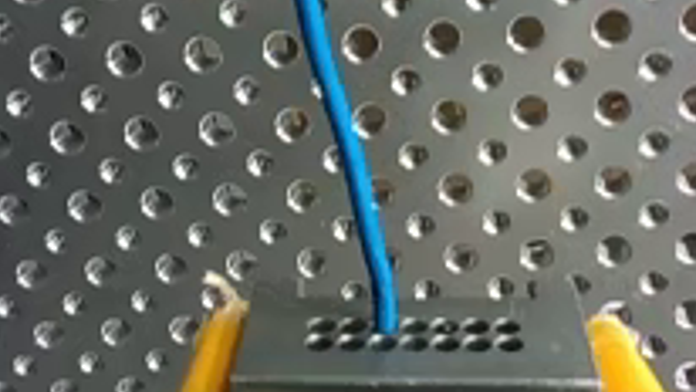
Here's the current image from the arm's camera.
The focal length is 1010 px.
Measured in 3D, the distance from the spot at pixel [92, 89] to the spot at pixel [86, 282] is 58 mm.
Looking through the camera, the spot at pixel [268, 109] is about 259 mm away.
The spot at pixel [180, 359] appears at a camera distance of 297 mm.
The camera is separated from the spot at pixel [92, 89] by 265 mm.
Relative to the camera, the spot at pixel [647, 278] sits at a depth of 269 mm.
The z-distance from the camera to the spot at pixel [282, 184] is 268 mm.
